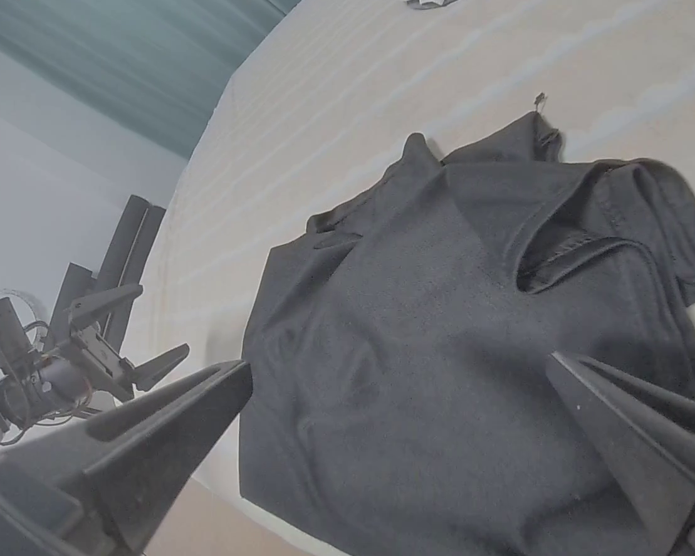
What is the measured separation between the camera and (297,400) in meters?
0.236

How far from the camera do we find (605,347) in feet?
0.355

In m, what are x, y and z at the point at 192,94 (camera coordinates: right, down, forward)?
(-1.044, -1.119, 1.795)

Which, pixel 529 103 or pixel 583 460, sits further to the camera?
pixel 529 103

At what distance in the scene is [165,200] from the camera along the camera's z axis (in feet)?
7.643

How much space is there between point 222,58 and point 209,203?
57.40 inches

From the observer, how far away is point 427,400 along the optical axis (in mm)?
161

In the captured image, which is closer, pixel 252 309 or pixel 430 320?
pixel 430 320

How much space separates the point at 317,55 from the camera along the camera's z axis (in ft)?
1.656

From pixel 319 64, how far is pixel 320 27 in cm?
21.2

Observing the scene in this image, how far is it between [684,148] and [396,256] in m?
0.172

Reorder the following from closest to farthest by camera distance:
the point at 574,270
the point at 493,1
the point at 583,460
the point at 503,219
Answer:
the point at 583,460 → the point at 574,270 → the point at 503,219 → the point at 493,1

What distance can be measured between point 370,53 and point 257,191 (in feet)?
0.826

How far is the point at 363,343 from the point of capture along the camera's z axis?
0.205 meters

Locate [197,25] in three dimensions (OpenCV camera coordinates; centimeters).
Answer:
(-85.8, -127.7, 132.8)

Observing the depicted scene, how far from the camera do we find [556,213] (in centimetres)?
13.3

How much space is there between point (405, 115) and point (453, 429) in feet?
0.796

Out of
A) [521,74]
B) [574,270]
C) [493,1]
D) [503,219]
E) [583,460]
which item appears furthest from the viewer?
[493,1]

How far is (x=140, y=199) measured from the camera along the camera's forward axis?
2.230m

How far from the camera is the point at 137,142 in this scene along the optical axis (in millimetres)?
2195

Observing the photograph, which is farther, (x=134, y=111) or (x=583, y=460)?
(x=134, y=111)

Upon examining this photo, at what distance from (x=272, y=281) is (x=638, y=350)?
0.284m

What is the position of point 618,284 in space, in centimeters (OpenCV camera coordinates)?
(10.9, 0.8, 10.7)
